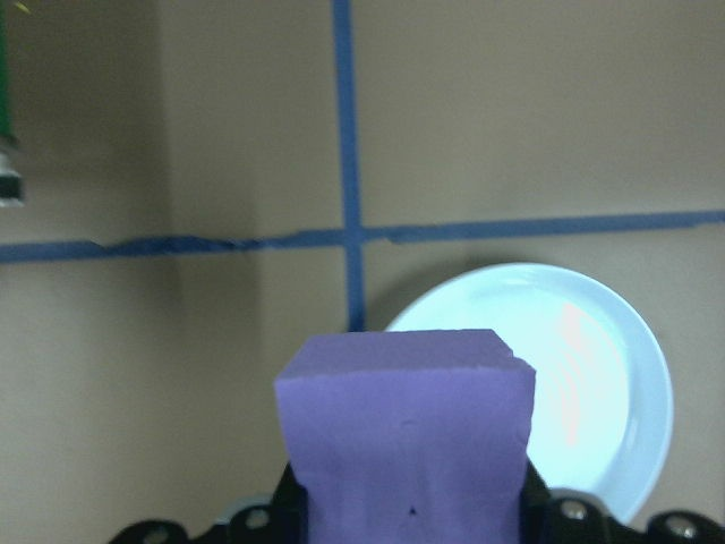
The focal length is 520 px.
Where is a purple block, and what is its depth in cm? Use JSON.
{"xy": [406, 425], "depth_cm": 12.1}
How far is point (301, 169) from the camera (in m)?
0.277
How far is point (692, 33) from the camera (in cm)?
29.2
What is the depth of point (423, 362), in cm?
12.3
